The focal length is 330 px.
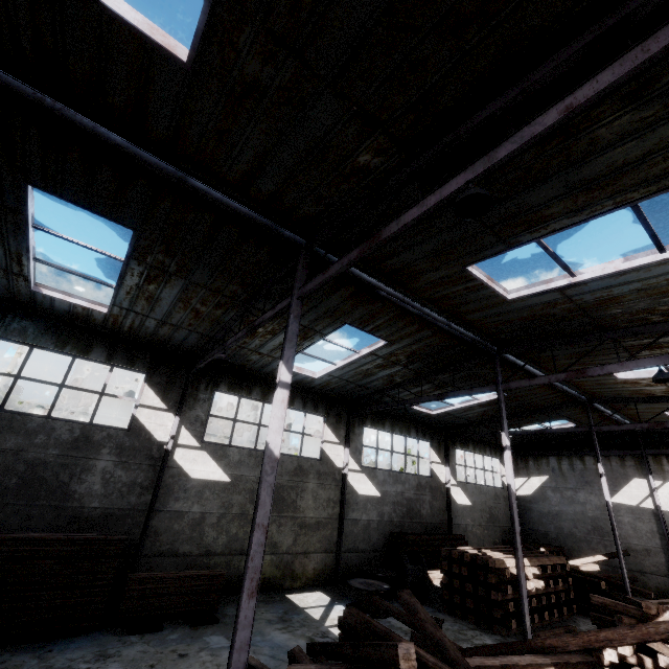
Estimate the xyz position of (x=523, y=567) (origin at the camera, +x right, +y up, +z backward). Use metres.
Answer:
(5.16, -6.37, -9.16)

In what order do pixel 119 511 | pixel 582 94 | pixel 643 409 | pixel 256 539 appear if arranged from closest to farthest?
1. pixel 582 94
2. pixel 256 539
3. pixel 119 511
4. pixel 643 409

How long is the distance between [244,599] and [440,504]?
17468mm

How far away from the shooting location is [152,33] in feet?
13.5

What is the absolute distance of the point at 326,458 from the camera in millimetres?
15656

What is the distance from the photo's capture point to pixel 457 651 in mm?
5332

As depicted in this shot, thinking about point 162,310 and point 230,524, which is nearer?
point 162,310

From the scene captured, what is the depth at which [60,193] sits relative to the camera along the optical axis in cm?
668

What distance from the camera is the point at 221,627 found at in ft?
29.9

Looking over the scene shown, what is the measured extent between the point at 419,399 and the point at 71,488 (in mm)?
12110

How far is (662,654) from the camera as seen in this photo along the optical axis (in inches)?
312

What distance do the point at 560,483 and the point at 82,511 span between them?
2614 centimetres

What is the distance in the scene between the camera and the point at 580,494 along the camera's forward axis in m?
21.2

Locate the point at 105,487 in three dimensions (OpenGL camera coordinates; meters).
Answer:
(-7.20, -4.80, -10.49)

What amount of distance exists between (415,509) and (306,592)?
7.57 metres

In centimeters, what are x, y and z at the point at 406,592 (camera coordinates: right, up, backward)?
(146, -525, -682)

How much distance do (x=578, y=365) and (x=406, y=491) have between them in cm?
1073

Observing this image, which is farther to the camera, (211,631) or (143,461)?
(143,461)

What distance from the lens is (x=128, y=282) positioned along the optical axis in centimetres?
916

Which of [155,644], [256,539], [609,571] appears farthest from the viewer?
[609,571]

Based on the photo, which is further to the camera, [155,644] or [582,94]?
[155,644]

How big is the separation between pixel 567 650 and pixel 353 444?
448 inches

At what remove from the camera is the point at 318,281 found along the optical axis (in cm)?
641
